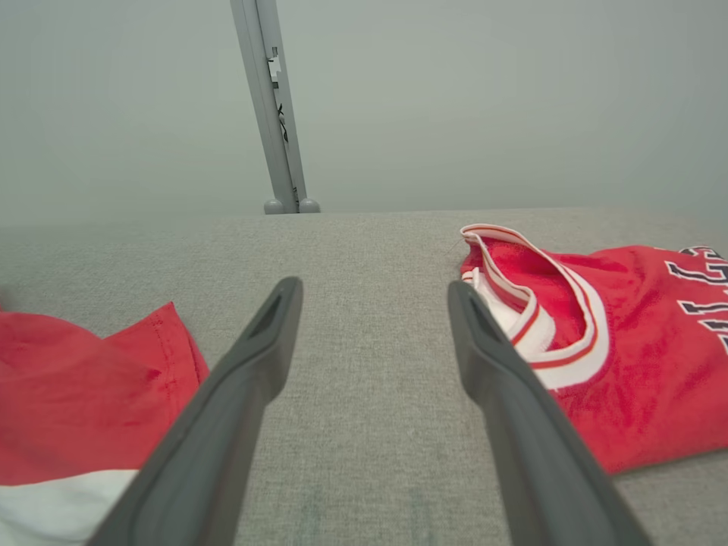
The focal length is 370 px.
From the viewpoint of this shot, is the spot at x=99, y=161 under 1000 mm away? Reply YES or NO.
YES
How far into the scene is the spot at x=261, y=227, counting from the camera? Tell me briefly.
393 mm from the camera.
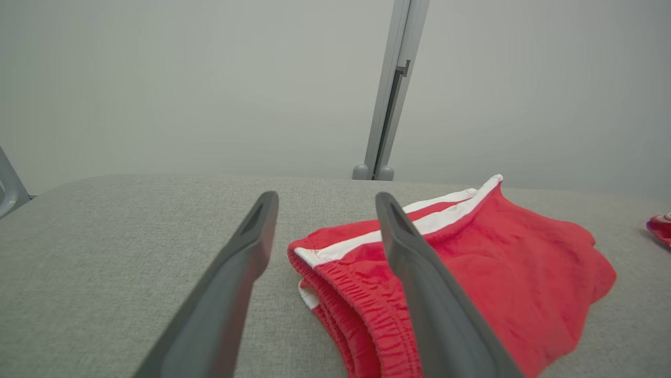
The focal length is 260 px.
From the viewpoint of this shot, is the spot at x=576, y=23 under 1000 mm away? Reply YES or NO.
YES
How far into the scene is the spot at x=451, y=25, counting from the camera? Tell me briefly.
515 mm from the camera.
